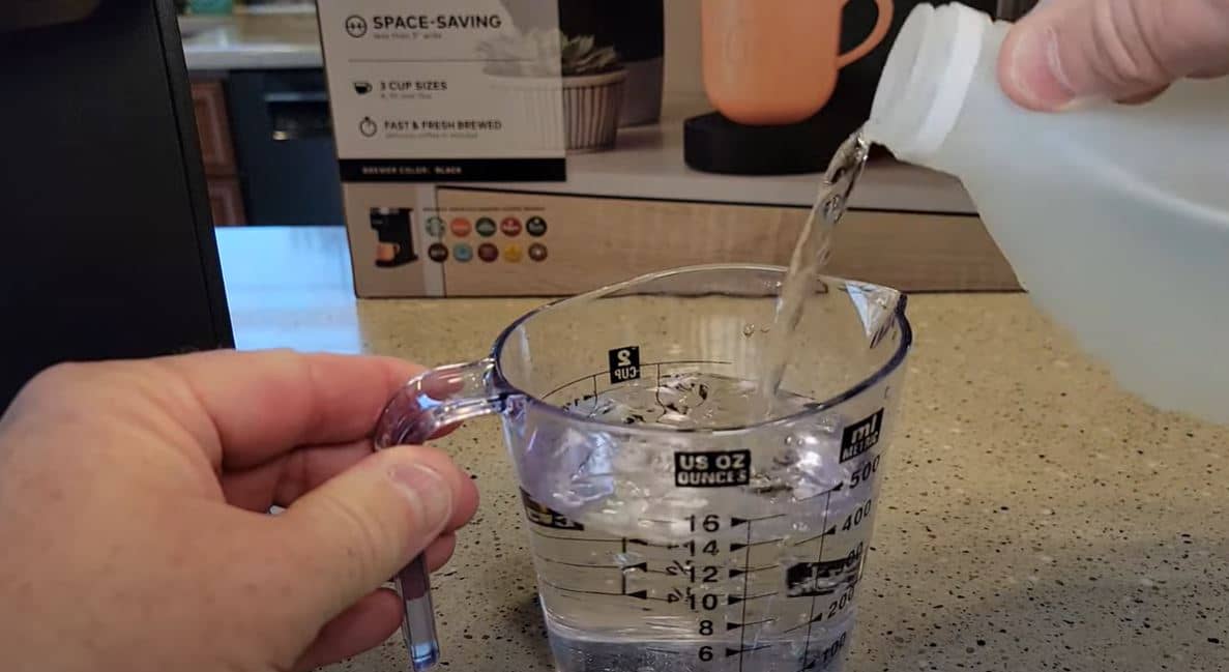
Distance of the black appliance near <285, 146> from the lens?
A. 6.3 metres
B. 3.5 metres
B
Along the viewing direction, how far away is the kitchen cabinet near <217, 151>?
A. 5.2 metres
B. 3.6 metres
B
